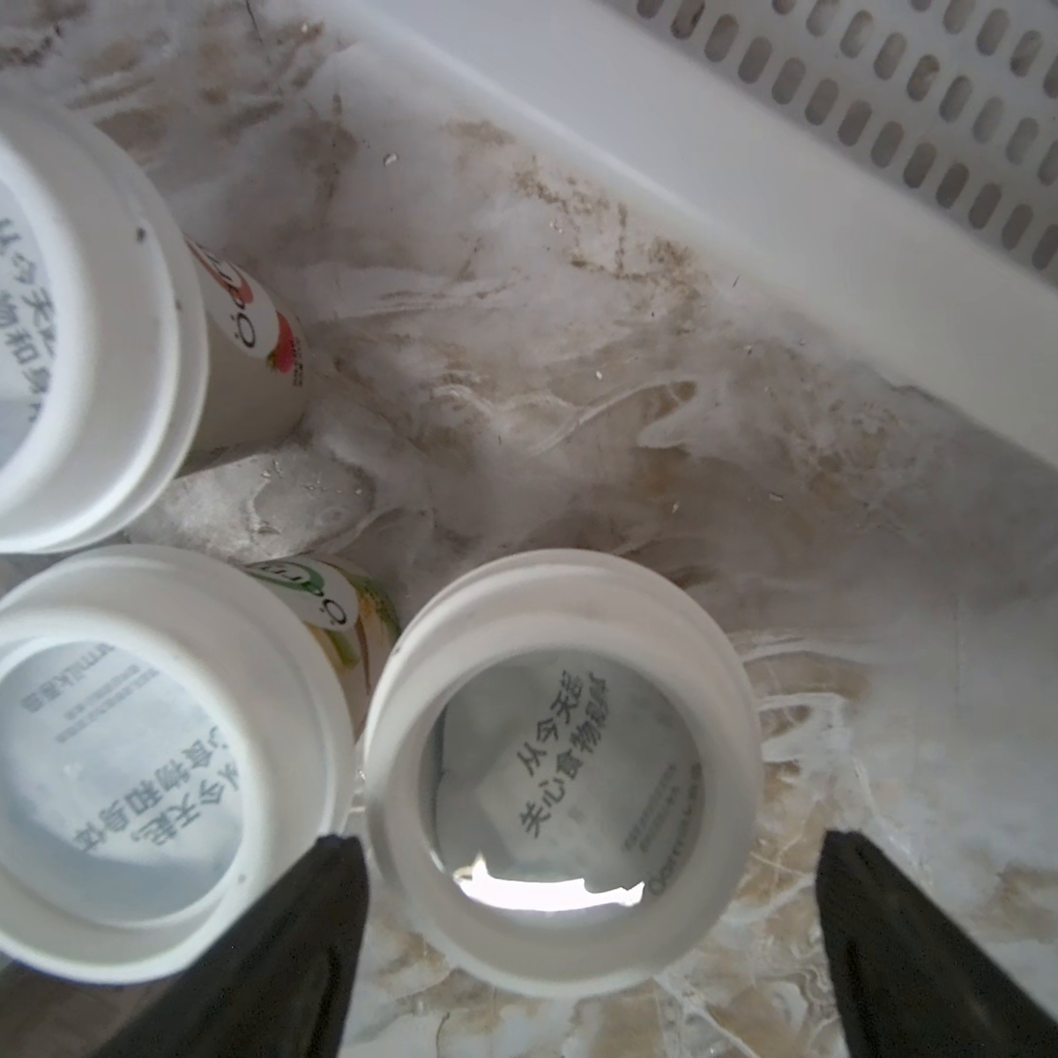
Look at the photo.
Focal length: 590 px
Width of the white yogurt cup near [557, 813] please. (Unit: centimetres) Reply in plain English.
6.3 centimetres wide.
